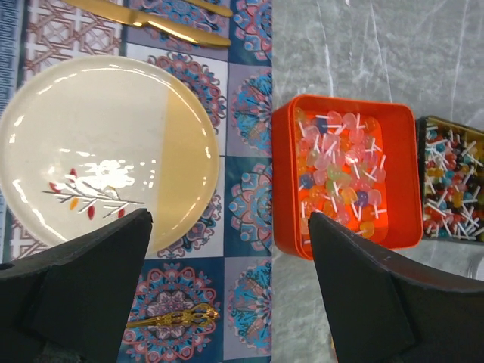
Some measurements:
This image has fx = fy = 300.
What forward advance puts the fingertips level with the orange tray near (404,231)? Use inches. 4.9in
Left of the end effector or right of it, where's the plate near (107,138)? left
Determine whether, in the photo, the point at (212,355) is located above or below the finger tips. below
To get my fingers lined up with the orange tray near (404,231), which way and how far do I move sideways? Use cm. 22.5cm to the right
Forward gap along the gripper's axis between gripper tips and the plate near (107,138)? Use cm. 14.3cm
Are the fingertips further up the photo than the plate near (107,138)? no
